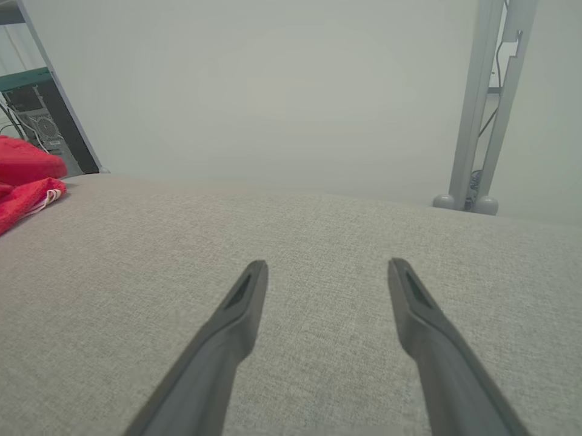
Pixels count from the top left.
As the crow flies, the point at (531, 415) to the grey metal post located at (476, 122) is 488 millimeters.
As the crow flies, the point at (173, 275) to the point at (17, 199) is 297 millimeters.
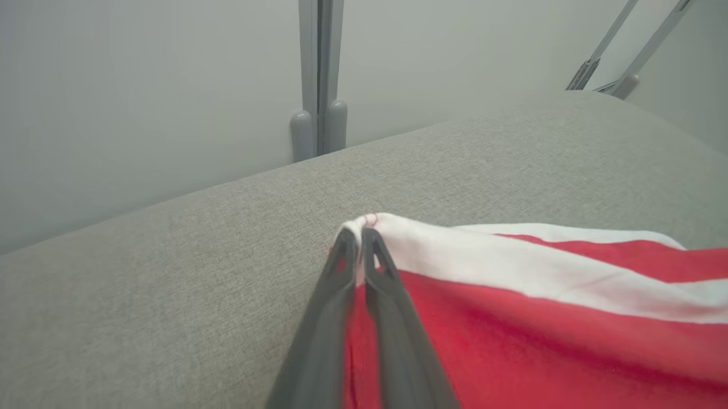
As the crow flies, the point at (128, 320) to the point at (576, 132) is 421 millimeters.
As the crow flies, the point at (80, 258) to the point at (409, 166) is 218 millimeters.
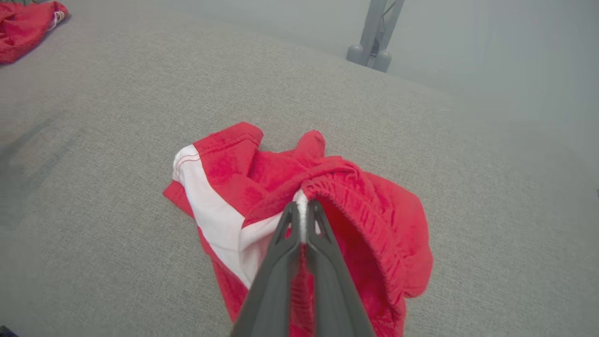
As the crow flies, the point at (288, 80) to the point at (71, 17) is 435 millimeters.
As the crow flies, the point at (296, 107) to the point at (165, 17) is 327 millimeters.
